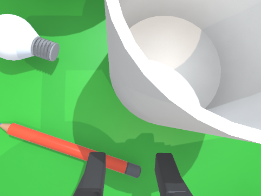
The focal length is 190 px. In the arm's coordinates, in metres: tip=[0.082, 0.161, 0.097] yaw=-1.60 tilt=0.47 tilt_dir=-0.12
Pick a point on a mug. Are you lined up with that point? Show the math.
Mug: at (192, 30)
Going straight down, the gripper lands at: (127, 154)
Error right in the image ~ 0.052 m
Error up in the image ~ 0.096 m
Image right, in the arm's axes = (cos(yaw), sin(yaw)) = (cos(-1.60), sin(-1.60)) = (-0.029, -1.000)
Image up, in the arm's axes = (-sin(yaw), cos(yaw)) = (1.000, -0.029)
Move = error right * image right + error up * image up = 0.052 * (-0.029, -1.000) + 0.096 * (1.000, -0.029) = (0.094, -0.055) m
Target = tip + move = (0.082, 0.161) + (0.094, -0.055) = (0.176, 0.106) m
Distance to move = sqrt(0.094**2 + (-0.055)**2) = 0.109 m
Lined up (within 0.02 m)? 0.109 >= 0.02, so no
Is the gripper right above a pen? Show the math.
Pen: at (69, 148)
Going straight down, the gripper lands at: (127, 154)
Error right in the image ~ -0.041 m
Error up in the image ~ 0.005 m
Image right, in the arm's axes = (cos(yaw), sin(yaw)) = (cos(-1.60), sin(-1.60)) = (-0.029, -1.000)
Image up, in the arm's axes = (-sin(yaw), cos(yaw)) = (1.000, -0.029)
Move = error right * image right + error up * image up = -0.041 * (-0.029, -1.000) + 0.005 * (1.000, -0.029) = (0.006, 0.041) m
Target = tip + move = (0.082, 0.161) + (0.006, 0.041) = (0.088, 0.202) m
Distance to move = sqrt(0.006**2 + 0.041**2) = 0.041 m
Lined up (within 0.02 m)? 0.041 >= 0.02, so no
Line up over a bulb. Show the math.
Bulb: at (17, 39)
Going straight down, the gripper lands at: (127, 154)
Error right in the image ~ -0.073 m
Error up in the image ~ 0.075 m
Image right, in the arm's axes = (cos(yaw), sin(yaw)) = (cos(-1.60), sin(-1.60)) = (-0.029, -1.000)
Image up, in the arm's axes = (-sin(yaw), cos(yaw)) = (1.000, -0.029)
Move = error right * image right + error up * image up = -0.073 * (-0.029, -1.000) + 0.075 * (1.000, -0.029) = (0.077, 0.071) m
Target = tip + move = (0.082, 0.161) + (0.077, 0.071) = (0.159, 0.232) m
Distance to move = sqrt(0.077**2 + 0.071**2) = 0.105 m
Lined up before moving (within 0.02 m)? 0.105 >= 0.02, so no
